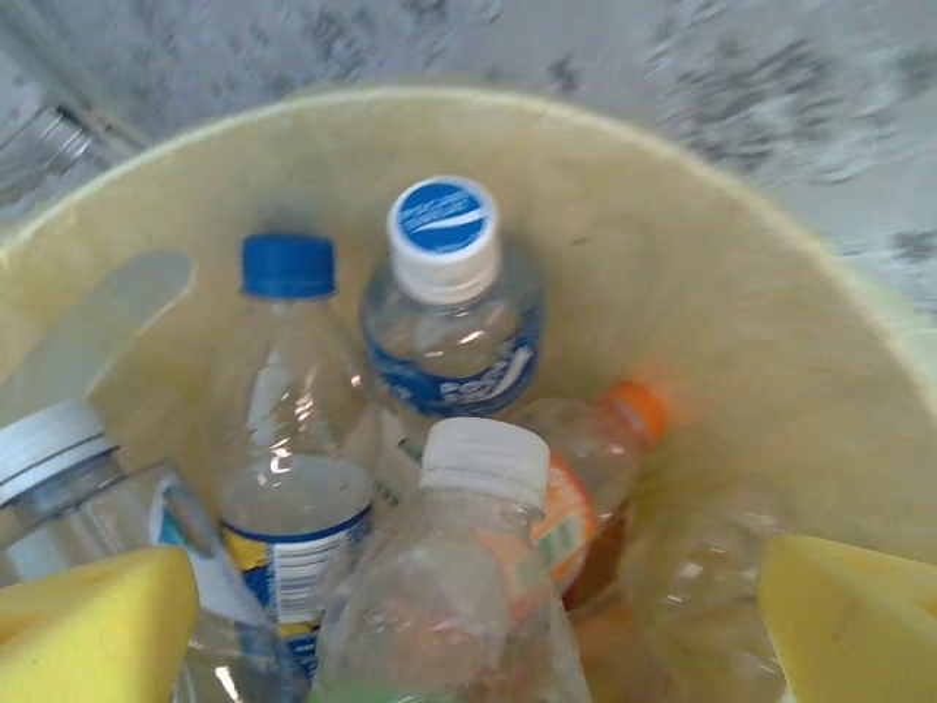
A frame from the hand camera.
Operator here: in the gripper camera, should I jog up or down to aim at the blue-labelled bottle at 454,303?
Answer: up
Can you see if the bin at 792,369 is left of the fingertips? Answer yes or no.
Answer: No
Estimate how much forward motion is left before the fingertips draw even with the blue-labelled bottle at 454,303. Give it in inches. Just the number.
Answer: 4
What's the distance from my viewpoint to the bin at 792,369 (inches)? Just the number.
Answer: 6
